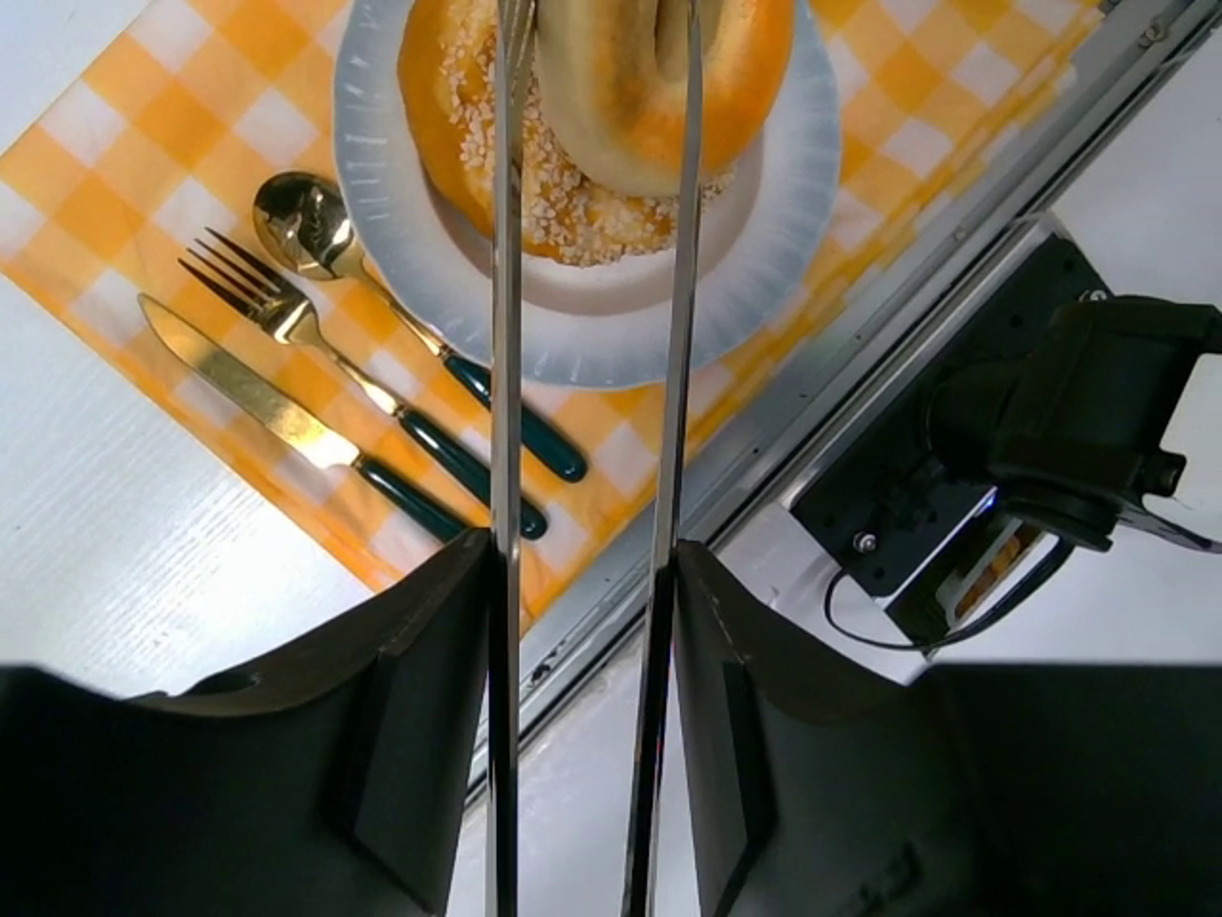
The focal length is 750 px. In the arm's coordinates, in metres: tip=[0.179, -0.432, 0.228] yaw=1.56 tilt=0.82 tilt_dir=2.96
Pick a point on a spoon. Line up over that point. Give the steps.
Spoon: at (302, 228)
Spot straight below the gripper: (518, 467)
Error right in the image ≈ -0.091 m
Error up in the image ≈ 0.102 m
Image right, in the arm's axes = (cos(yaw), sin(yaw)) = (cos(1.56), sin(1.56)) = (0.011, 1.000)
Image up, in the arm's axes = (-sin(yaw), cos(yaw)) = (-1.000, 0.011)
Move = error right × image right + error up × image up = -0.091 × (0.011, 1.000) + 0.102 × (-1.000, 0.011) = (-0.103, -0.090) m
Target = tip + move = (0.179, -0.432) + (-0.103, -0.090) = (0.076, -0.522) m
Length of the move = √((-0.103)² + (-0.090)²) = 0.137 m
Lined up before the move (within 0.02 m)? 0.137 ≥ 0.02, so no
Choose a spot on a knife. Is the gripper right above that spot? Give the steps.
Knife: at (226, 373)
Spot straight below the gripper: (518, 467)
Error right in the image ≈ -0.125 m
Error up in the image ≈ 0.041 m
Image right, in the arm's axes = (cos(yaw), sin(yaw)) = (cos(1.56), sin(1.56)) = (0.011, 1.000)
Image up, in the arm's axes = (-sin(yaw), cos(yaw)) = (-1.000, 0.011)
Move = error right × image right + error up × image up = -0.125 × (0.011, 1.000) + 0.041 × (-1.000, 0.011) = (-0.042, -0.125) m
Target = tip + move = (0.179, -0.432) + (-0.042, -0.125) = (0.137, -0.557) m
Length of the move = √((-0.042)² + (-0.125)²) = 0.132 m
Lined up (within 0.02 m)? 0.132 ≥ 0.02, so no
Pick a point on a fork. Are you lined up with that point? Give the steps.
Fork: at (239, 277)
Spot straight below the gripper: (518, 467)
Error right in the image ≈ -0.118 m
Error up in the image ≈ 0.081 m
Image right, in the arm's axes = (cos(yaw), sin(yaw)) = (cos(1.56), sin(1.56)) = (0.011, 1.000)
Image up, in the arm's axes = (-sin(yaw), cos(yaw)) = (-1.000, 0.011)
Move = error right × image right + error up × image up = -0.118 × (0.011, 1.000) + 0.081 × (-1.000, 0.011) = (-0.082, -0.117) m
Target = tip + move = (0.179, -0.432) + (-0.082, -0.117) = (0.097, -0.549) m
Length of the move = √((-0.082)² + (-0.117)²) = 0.143 m
Lined up (within 0.02 m)? 0.143 ≥ 0.02, so no
